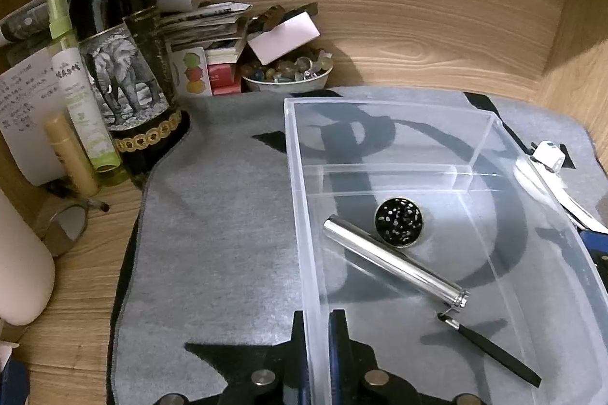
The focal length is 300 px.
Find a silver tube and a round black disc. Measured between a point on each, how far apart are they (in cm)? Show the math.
Silver tube: at (393, 261), depth ≈ 18.0 cm
Round black disc: at (399, 221), depth ≈ 19.2 cm
Difference in the image plane ≈ 2.7 cm
Depth difference = 19.2 - 18.0 = 1.2 cm
Distance = √(difference in the image plane² + depth difference²) = √(2.7² + 1.2²) = 3.0 cm
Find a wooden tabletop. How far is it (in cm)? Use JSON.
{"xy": [94, 271], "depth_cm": 19.6}
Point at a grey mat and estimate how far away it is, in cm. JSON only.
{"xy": [224, 232], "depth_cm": 20.7}
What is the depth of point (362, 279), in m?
0.190
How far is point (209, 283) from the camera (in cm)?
18.3
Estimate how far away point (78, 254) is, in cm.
20.5
